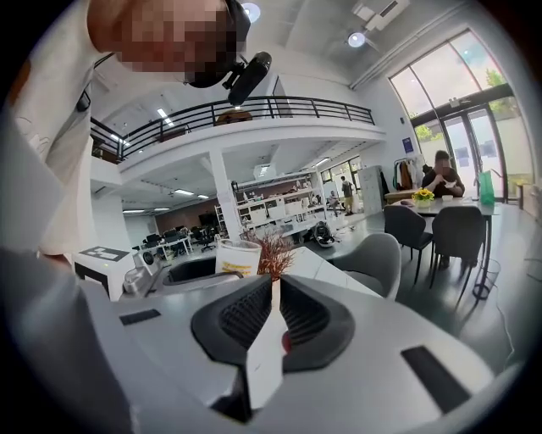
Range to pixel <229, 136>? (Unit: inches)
Close to 91.2 in.
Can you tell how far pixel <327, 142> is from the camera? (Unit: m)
3.764 m.
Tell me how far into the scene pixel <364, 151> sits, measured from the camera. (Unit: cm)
431.9 cm, roughly.
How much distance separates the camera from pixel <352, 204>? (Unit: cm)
539.1 cm.
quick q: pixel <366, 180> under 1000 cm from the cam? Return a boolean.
True
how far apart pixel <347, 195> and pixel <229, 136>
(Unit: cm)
About 540.2 cm, straight-line.
